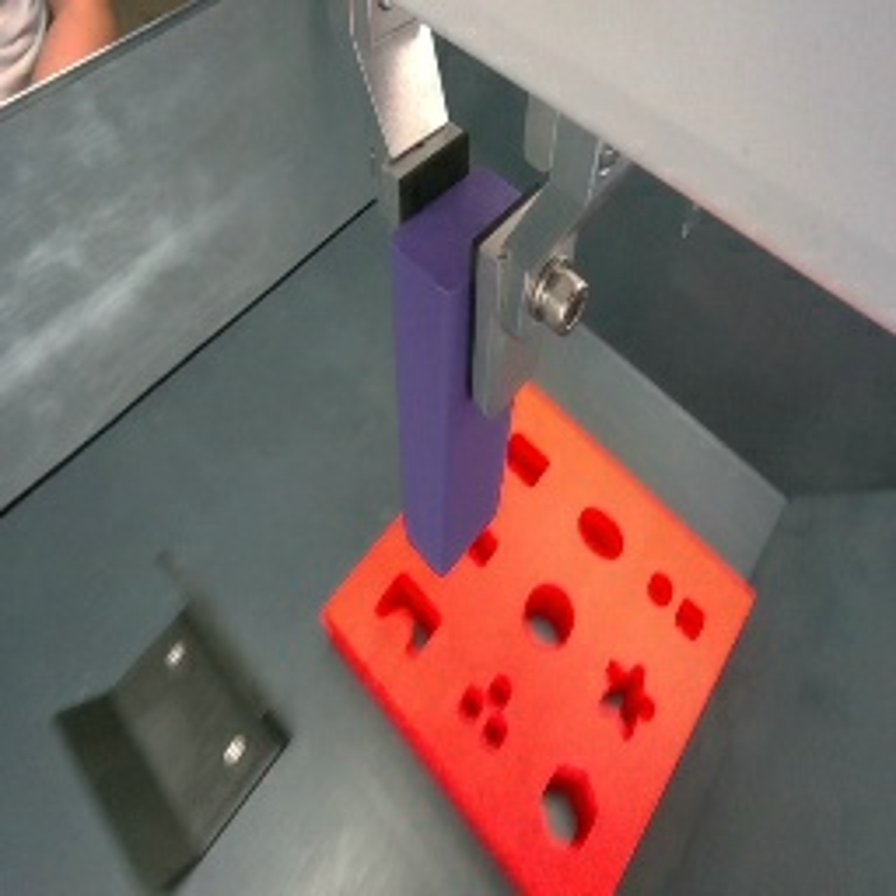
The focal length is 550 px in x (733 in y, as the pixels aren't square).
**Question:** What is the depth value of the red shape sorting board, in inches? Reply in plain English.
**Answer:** Roughly 14.9 inches from the viewpoint.

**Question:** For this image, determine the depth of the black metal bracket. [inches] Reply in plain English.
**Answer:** I'd say 15.5 inches.

